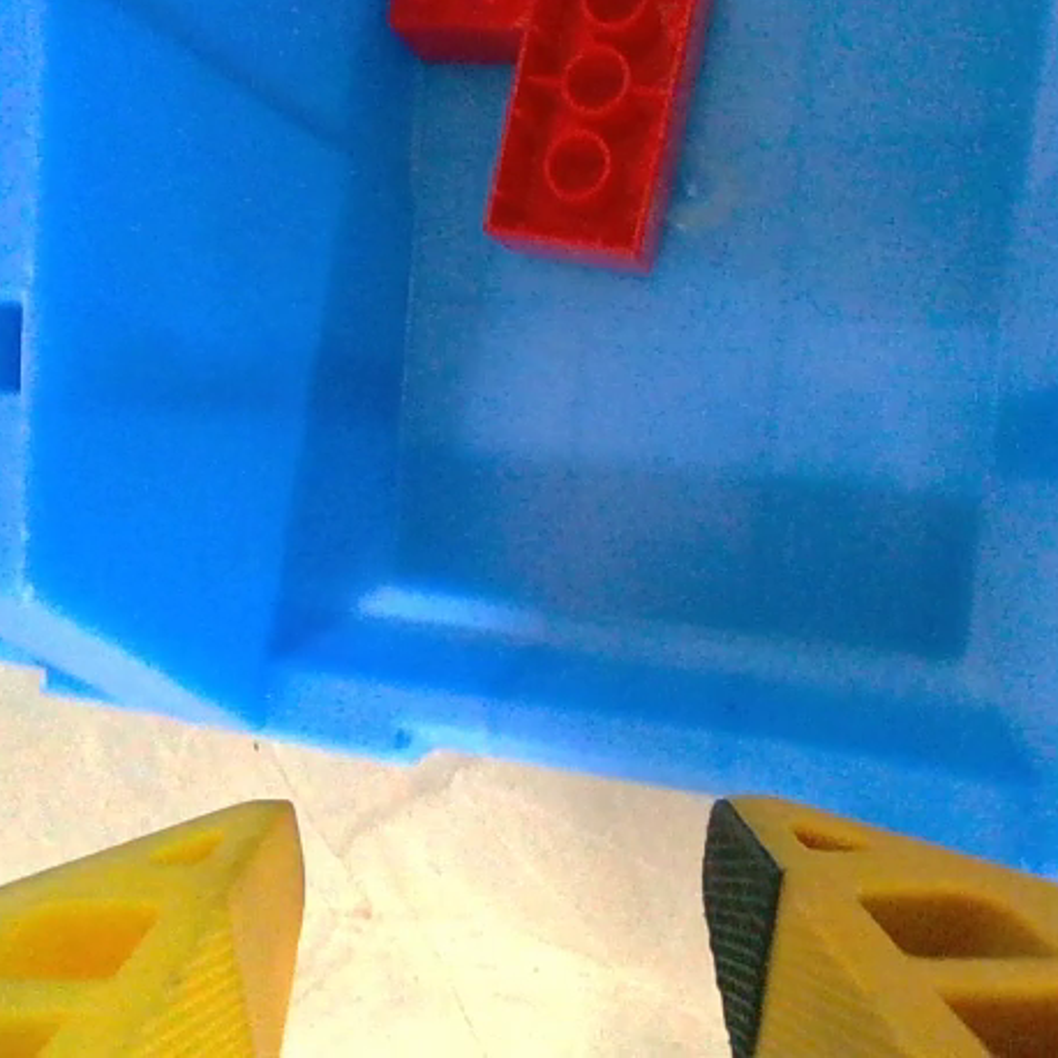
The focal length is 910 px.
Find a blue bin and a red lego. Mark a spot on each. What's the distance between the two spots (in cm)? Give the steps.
Blue bin: pixel (842, 513), depth ≈ 18.7 cm
Red lego: pixel (611, 51), depth ≈ 17.2 cm
Offset in the image plane ≈ 10.1 cm
Depth offset = 18.7 - 17.2 = 1.5 cm
Total distance = sqrt(offset in the image plane^2 + depth offset^2) = sqrt(10.1^2 + 1.5^2) = 10.2 cm
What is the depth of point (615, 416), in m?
0.20
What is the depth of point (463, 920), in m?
0.22
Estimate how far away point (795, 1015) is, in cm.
6.9
